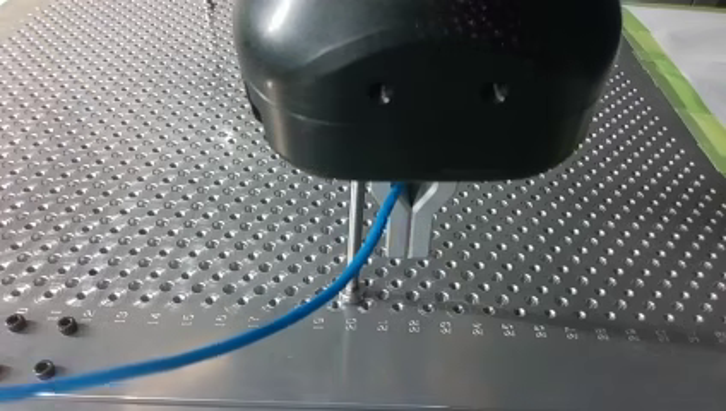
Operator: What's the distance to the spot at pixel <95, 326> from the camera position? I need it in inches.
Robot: 12.3
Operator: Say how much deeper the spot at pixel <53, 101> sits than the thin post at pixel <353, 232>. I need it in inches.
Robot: 7.5
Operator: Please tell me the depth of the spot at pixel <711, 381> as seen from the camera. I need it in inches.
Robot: 12.2
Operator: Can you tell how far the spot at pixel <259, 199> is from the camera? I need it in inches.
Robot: 16.0
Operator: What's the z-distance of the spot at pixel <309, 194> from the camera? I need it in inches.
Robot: 16.4
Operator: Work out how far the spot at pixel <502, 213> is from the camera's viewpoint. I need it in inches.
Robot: 16.3
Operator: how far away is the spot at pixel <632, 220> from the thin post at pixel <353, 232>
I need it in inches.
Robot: 9.8
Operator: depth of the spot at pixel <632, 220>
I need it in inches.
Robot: 16.4
